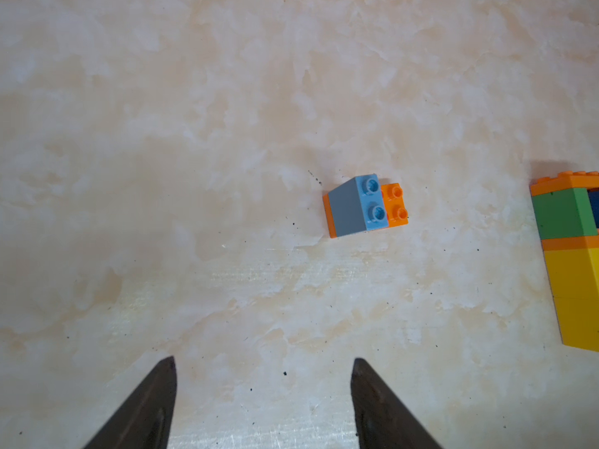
If this photo were rotated 90 degrees clockwise, would the green brick at (564, 214) be below or above the blue brick at (356, 199)?
Below.
Seen from the wrist camera, if the arm fetches the blue brick at (356, 199) and brings it back to the gripper's starting point, is the trip out a move to the left?
No.
